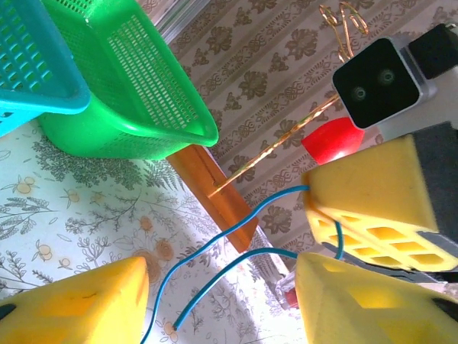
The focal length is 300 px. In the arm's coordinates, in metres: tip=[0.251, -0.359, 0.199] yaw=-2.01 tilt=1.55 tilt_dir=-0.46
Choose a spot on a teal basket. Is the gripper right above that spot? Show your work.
Teal basket: at (24, 74)
Where the gripper would land: below the image
Gap right in the image ≈ -0.128 m
Gap up in the image ≈ 0.184 m
Image right, in the arm's axes = (cos(yaw), sin(yaw)) = (cos(-2.01), sin(-2.01)) = (-0.425, -0.905)
Image up, in the arm's axes = (-sin(yaw), cos(yaw)) = (0.905, -0.425)
Move = gap right × image right + gap up × image up = -0.128 × (-0.425, -0.905) + 0.184 × (0.905, -0.425) = (0.221, 0.038) m
Goal = tip + move = (0.251, -0.359) + (0.221, 0.038) = (0.472, -0.321) m
Length of the move = √(0.221² + 0.038²) = 0.224 m
Lined up (within 0.02 m)? 0.224 ≥ 0.02, so no
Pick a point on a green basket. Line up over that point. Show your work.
Green basket: at (146, 112)
Where the gripper would land: below the image
Gap right in the image ≈ -0.019 m
Gap up in the image ≈ 0.420 m
Image right, in the arm's axes = (cos(yaw), sin(yaw)) = (cos(-2.01), sin(-2.01)) = (-0.425, -0.905)
Image up, in the arm's axes = (-sin(yaw), cos(yaw)) = (0.905, -0.425)
Move = gap right × image right + gap up × image up = -0.019 × (-0.425, -0.905) + 0.420 × (0.905, -0.425) = (0.388, -0.161) m
Goal = tip + move = (0.251, -0.359) + (0.388, -0.161) = (0.639, -0.520) m
Length of the move = √(0.388² + (-0.161)²) = 0.420 m
Lined up before the move (within 0.02 m)? 0.420 ≥ 0.02, so no
